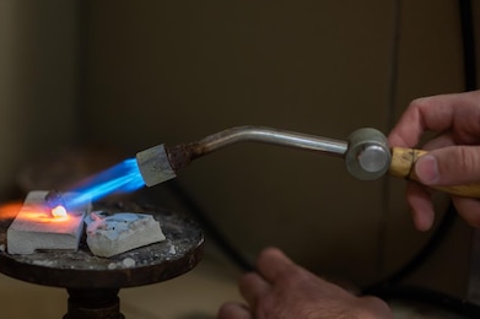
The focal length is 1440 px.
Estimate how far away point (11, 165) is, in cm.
161.9
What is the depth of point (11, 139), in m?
1.612
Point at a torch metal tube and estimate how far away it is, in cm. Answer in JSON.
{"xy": [269, 139], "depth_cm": 116.1}
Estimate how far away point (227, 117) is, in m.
1.514
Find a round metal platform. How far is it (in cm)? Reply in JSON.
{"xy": [96, 266], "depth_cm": 109.3}
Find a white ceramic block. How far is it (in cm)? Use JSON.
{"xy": [43, 227], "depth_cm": 112.5}
